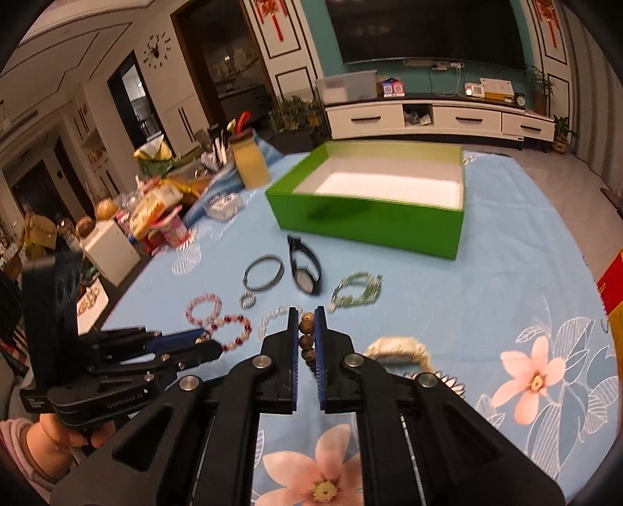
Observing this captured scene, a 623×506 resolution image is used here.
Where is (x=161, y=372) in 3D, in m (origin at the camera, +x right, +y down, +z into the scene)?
(-0.093, 0.076, 0.118)

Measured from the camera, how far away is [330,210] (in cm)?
30.6

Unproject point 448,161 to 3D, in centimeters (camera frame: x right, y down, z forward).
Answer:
(24.7, -16.0, 34.6)

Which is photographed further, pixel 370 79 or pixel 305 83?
pixel 305 83

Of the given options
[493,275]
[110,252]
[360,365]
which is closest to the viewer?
[360,365]

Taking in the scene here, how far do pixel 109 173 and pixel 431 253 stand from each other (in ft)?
14.29

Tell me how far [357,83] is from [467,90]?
95.8 centimetres

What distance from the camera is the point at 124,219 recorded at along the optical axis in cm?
61.6

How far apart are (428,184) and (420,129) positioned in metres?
1.56

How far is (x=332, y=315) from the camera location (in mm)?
249

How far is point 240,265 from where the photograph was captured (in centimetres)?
35.3

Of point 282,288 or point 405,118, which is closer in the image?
point 282,288

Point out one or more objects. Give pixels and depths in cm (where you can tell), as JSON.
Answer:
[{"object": "TV cabinet", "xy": [440, 116], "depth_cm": 139.0}, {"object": "brown bead bracelet", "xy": [307, 336]}]

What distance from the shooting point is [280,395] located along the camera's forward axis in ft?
0.20

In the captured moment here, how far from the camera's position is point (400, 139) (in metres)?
1.68

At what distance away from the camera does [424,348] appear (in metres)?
0.16

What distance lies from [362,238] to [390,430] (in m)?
0.28

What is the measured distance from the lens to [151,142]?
1.907ft
